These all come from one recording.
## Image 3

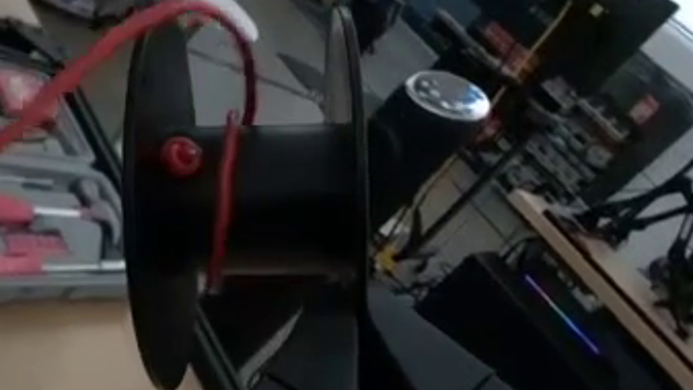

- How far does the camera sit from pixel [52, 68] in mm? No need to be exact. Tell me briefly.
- I'd say 630 mm.
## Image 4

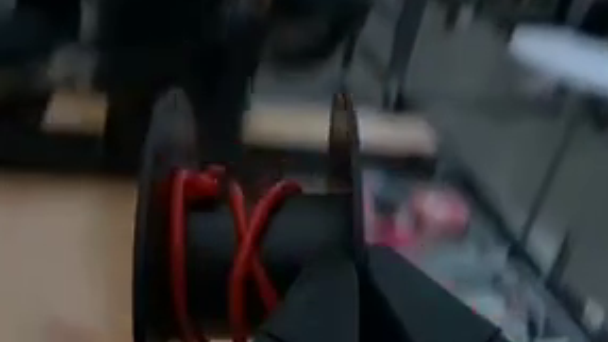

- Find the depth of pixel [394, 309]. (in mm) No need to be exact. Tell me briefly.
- Pixel [394, 309] sits about 81 mm away.
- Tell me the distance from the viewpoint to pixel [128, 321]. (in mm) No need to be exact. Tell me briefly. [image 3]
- Roughly 480 mm.
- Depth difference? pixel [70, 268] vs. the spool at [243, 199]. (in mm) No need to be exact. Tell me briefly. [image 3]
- Pixel [70, 268] is farther by 332 mm.
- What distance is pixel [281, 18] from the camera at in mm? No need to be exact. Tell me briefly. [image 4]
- It's roughly 330 mm from the lens.
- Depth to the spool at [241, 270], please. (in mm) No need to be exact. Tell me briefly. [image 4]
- Estimated at 118 mm.
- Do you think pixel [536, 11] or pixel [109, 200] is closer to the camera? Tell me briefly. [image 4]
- The closer one is pixel [109, 200].
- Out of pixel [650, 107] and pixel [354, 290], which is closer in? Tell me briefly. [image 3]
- That's pixel [354, 290].
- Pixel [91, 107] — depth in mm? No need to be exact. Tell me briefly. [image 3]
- Maybe 622 mm.
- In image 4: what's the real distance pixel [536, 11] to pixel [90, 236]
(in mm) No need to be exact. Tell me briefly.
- About 3989 mm apart.
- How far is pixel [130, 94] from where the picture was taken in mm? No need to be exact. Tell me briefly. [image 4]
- Pixel [130, 94] sits about 300 mm away.
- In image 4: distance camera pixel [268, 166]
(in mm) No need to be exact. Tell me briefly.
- It's about 719 mm away.
